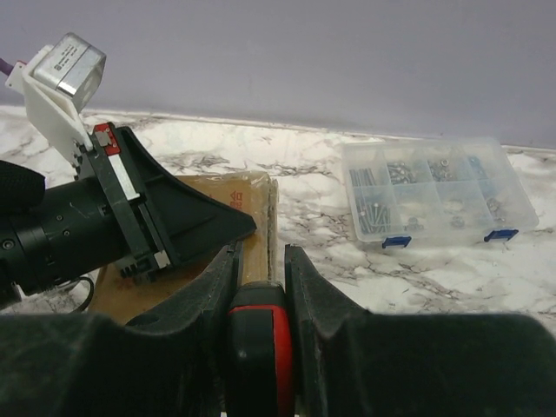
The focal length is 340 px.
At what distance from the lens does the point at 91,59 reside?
0.208 metres

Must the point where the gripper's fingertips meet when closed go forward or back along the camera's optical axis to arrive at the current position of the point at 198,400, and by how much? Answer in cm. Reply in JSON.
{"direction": "back", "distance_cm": 7.9}

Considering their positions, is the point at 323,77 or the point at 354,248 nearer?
the point at 354,248

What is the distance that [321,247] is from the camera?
0.409 metres

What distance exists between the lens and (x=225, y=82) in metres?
0.476

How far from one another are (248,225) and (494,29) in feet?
1.115

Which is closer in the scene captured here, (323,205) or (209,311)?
(209,311)

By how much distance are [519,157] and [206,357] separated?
0.542 metres

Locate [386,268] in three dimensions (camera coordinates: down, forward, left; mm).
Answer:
(67, 393, -122)

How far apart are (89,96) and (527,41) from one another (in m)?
0.434

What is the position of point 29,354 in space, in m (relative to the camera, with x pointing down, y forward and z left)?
(0.014, 0.032, 0.024)

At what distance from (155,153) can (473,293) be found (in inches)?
17.64

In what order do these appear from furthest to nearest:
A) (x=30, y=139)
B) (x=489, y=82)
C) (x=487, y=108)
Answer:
1. (x=30, y=139)
2. (x=487, y=108)
3. (x=489, y=82)

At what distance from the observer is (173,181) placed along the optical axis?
233 millimetres

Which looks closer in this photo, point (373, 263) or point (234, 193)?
point (234, 193)

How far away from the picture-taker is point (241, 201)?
302mm

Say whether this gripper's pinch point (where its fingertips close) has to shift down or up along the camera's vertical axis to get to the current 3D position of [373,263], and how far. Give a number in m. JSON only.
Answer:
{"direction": "down", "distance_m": 0.042}

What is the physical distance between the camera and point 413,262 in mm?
396

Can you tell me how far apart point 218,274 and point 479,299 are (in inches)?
14.34

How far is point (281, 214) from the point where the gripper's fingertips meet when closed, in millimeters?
286

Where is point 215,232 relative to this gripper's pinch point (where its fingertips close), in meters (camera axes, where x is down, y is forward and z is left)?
(-0.004, 0.104, 0.043)

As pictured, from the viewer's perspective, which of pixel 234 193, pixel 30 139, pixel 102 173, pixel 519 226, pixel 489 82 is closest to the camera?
pixel 102 173

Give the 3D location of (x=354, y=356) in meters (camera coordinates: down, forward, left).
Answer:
(0.016, 0.037, -0.008)

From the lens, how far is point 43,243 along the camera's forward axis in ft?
0.591

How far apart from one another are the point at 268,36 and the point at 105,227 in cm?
31.5

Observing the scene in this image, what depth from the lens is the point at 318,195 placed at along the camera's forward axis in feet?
1.470

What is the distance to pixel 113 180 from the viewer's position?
19.7cm
